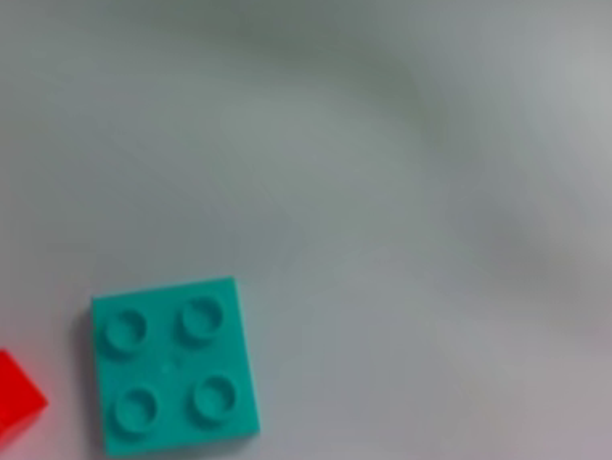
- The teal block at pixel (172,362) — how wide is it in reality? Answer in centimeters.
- 3.1 centimeters
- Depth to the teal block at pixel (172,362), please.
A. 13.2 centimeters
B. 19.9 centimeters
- B
